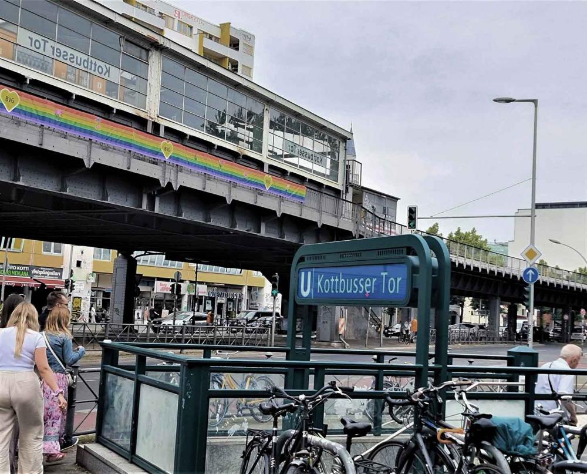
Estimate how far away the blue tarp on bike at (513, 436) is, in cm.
482.0
